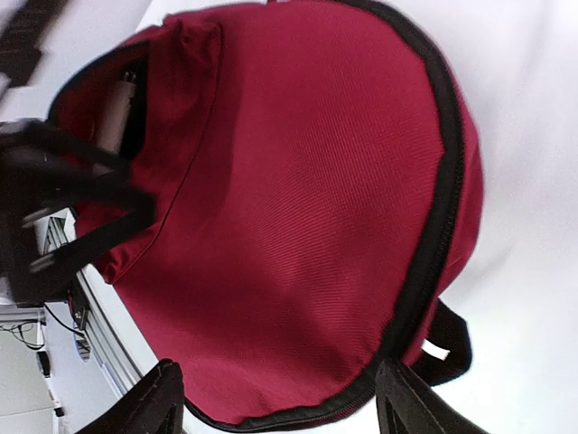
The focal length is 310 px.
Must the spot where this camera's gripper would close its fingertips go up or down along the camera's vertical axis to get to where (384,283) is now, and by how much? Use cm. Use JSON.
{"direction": "up", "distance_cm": 2.6}

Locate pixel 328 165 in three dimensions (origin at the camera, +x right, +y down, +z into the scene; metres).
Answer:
(0.020, -0.023, 0.132)

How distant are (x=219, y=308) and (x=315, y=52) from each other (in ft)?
0.459

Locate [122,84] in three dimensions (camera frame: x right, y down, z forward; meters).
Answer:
(-0.142, -0.118, 0.235)

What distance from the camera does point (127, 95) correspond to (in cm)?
24.0

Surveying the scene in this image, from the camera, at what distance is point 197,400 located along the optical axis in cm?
16.3

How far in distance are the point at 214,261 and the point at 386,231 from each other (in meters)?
0.098

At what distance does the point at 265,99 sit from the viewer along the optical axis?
0.157 meters

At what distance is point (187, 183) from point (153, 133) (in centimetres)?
6.4

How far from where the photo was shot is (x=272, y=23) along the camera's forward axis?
154mm

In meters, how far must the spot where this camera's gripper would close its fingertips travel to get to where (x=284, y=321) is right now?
0.043

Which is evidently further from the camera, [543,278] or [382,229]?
[543,278]

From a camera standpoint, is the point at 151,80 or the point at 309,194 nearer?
the point at 309,194

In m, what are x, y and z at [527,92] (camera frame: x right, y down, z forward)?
(0.188, -0.096, 0.173)

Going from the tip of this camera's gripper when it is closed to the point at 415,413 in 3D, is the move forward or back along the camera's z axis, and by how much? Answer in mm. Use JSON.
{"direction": "back", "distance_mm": 32}

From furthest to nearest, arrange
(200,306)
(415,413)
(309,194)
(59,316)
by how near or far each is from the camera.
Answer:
(59,316), (200,306), (309,194), (415,413)

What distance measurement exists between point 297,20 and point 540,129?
18.8 cm

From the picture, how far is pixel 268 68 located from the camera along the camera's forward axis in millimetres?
156

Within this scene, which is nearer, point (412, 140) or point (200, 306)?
point (412, 140)

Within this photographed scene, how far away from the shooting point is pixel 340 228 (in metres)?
0.127

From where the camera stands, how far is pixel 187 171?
0.207 metres

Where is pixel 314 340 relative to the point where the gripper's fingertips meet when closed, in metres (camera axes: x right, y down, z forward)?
(0.011, 0.001, 0.031)

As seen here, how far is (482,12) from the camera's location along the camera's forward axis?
0.191 meters

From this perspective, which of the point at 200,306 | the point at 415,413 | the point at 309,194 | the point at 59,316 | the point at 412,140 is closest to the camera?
the point at 415,413

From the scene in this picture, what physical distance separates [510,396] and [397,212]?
0.620 ft

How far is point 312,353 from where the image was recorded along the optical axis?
0.406 ft

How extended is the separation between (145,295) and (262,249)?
10.0cm
